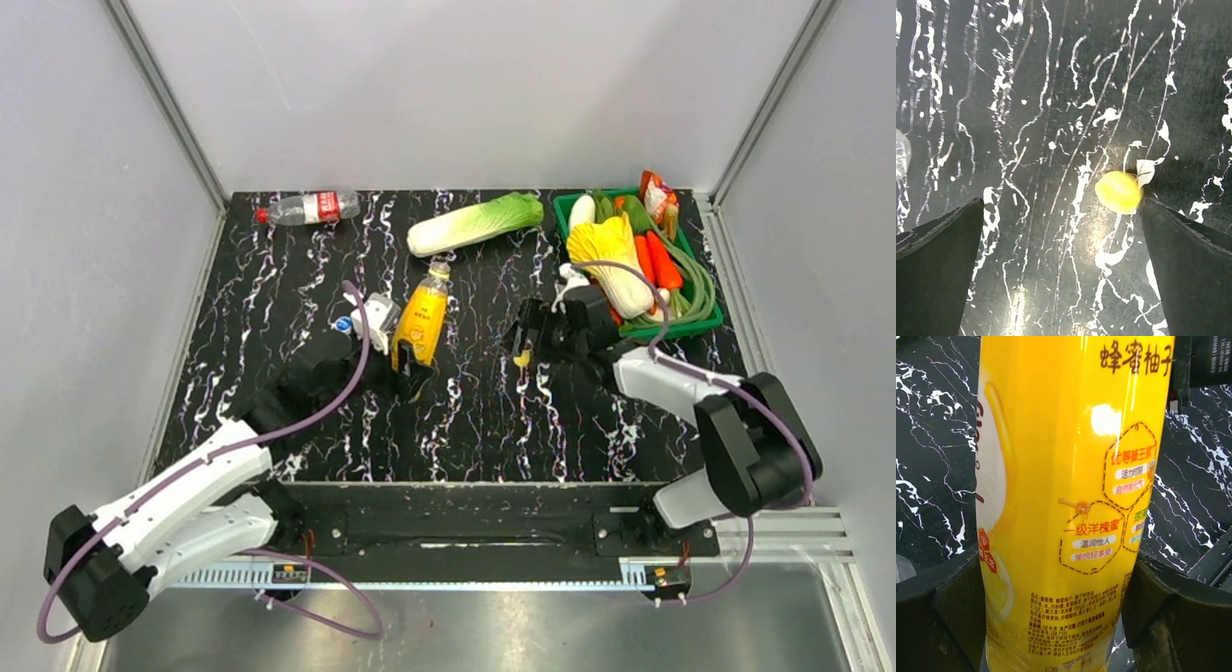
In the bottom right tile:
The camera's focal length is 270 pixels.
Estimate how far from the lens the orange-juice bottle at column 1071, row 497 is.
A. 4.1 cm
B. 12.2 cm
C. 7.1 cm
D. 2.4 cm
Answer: C
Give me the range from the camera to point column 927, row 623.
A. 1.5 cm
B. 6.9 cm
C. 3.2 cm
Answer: B
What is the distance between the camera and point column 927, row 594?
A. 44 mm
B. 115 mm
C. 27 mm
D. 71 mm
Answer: D
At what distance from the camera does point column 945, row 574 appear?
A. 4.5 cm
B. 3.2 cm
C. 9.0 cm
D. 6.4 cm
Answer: C
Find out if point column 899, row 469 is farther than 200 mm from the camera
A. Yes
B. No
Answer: A
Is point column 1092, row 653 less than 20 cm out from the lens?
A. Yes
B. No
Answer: A
